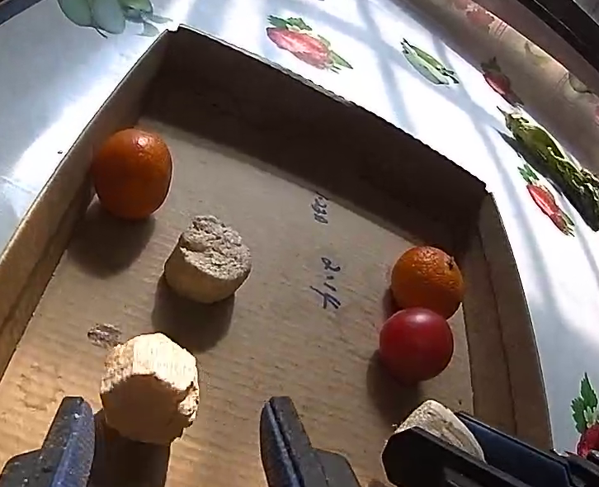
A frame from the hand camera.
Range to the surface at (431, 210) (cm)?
Its depth is about 29.4 cm.
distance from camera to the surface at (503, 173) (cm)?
That's 42.2 cm.
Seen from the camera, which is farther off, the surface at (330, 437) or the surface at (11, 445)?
The surface at (330, 437) is the farther one.
